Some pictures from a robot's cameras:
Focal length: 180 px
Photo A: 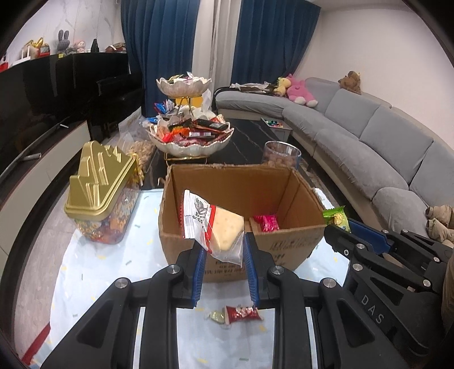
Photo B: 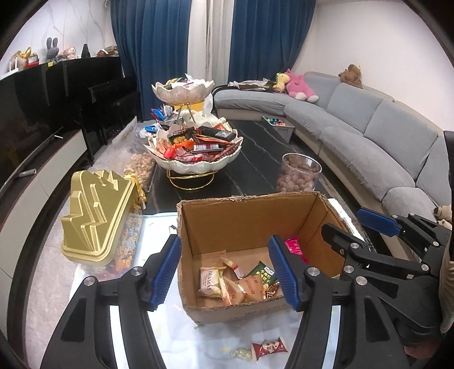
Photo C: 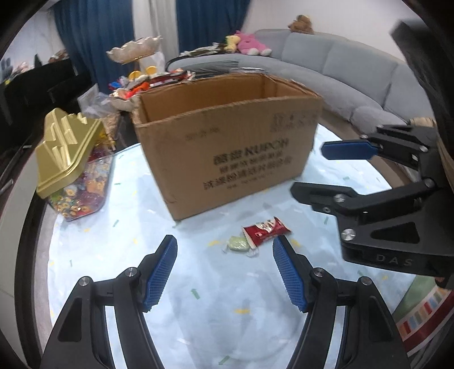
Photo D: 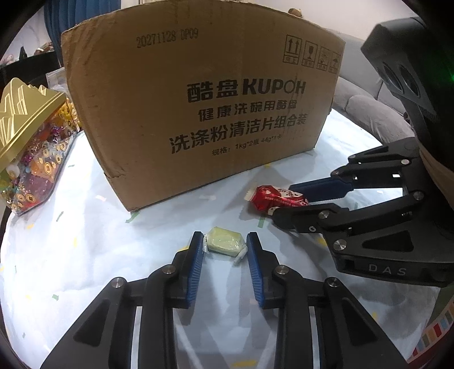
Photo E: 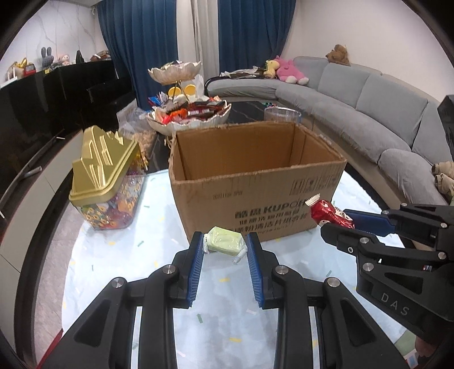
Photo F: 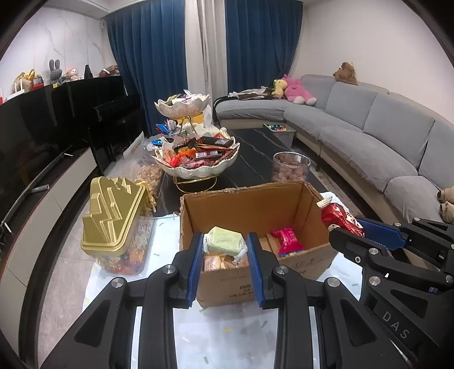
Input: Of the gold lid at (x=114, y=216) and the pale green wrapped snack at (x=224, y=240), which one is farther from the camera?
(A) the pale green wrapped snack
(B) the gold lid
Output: (B) the gold lid
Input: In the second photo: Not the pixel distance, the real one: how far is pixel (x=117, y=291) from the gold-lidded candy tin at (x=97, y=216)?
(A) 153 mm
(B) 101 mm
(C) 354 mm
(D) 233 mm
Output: (D) 233 mm
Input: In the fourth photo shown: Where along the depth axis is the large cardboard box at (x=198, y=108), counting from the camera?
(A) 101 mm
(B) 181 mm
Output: (A) 101 mm
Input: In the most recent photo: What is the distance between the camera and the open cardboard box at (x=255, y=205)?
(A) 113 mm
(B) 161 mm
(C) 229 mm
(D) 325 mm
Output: (D) 325 mm
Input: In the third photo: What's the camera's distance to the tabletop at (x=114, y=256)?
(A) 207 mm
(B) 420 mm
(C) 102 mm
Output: (A) 207 mm
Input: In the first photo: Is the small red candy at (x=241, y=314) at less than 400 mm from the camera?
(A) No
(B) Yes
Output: (B) Yes
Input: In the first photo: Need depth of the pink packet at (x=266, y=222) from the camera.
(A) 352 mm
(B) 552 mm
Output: (A) 352 mm
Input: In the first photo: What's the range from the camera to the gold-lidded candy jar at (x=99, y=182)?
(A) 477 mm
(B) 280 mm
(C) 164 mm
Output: (B) 280 mm
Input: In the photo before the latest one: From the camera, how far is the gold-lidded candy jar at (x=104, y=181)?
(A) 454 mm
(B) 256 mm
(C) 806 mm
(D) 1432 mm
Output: (B) 256 mm
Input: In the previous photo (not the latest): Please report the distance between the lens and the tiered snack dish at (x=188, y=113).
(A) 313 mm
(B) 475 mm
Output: (B) 475 mm
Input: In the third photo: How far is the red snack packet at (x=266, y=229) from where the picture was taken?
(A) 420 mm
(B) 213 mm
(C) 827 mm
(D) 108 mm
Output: (B) 213 mm
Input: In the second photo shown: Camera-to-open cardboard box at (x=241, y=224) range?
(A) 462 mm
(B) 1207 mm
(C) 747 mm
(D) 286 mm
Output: (D) 286 mm
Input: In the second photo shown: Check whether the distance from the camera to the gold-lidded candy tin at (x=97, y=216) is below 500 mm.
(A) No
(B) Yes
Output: (B) Yes
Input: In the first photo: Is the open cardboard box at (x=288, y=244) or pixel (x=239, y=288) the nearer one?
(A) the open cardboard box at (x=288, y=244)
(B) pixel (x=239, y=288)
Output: (A) the open cardboard box at (x=288, y=244)
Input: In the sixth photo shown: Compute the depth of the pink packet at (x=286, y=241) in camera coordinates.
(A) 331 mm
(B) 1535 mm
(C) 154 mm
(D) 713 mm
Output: (A) 331 mm
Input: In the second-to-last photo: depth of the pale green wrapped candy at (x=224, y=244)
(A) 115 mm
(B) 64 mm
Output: (A) 115 mm
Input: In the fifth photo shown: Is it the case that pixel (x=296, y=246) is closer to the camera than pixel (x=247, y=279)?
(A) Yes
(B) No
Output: (B) No
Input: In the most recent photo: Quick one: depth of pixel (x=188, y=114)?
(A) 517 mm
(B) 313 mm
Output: (A) 517 mm
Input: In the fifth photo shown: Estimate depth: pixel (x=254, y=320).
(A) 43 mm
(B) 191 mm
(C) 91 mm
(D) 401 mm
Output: (B) 191 mm
